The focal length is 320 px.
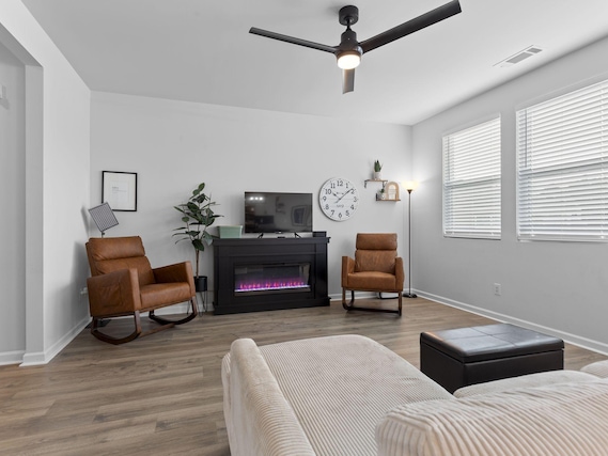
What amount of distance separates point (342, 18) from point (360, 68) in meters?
0.93

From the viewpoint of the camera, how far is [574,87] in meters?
2.88

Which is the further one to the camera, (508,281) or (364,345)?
(508,281)

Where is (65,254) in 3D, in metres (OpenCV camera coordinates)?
(-2.19, 0.24, 2.87)

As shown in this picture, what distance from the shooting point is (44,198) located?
2416 mm

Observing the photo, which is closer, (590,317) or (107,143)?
(590,317)

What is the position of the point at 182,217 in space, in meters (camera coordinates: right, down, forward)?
(-1.53, -0.13, 3.94)

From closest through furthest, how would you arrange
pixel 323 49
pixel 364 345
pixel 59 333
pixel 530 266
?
pixel 364 345
pixel 323 49
pixel 59 333
pixel 530 266

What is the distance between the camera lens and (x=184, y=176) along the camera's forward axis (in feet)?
13.0

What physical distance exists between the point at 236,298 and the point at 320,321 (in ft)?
3.59

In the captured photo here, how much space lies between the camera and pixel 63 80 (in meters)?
2.83

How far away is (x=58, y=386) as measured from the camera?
2041mm

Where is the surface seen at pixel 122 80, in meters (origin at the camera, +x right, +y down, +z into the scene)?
(-1.95, -1.58, 3.36)

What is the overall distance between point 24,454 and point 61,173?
86.6 inches

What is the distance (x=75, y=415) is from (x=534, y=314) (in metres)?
3.85

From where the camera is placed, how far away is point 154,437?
60.9 inches

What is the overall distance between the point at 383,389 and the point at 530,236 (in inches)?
118

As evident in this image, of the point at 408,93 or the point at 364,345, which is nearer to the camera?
the point at 364,345

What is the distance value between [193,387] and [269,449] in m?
1.63

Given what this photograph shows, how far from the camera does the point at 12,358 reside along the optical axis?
238 centimetres

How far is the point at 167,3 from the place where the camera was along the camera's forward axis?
2204 millimetres

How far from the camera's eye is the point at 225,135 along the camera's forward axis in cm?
413

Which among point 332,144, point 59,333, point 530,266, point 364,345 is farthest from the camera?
point 332,144
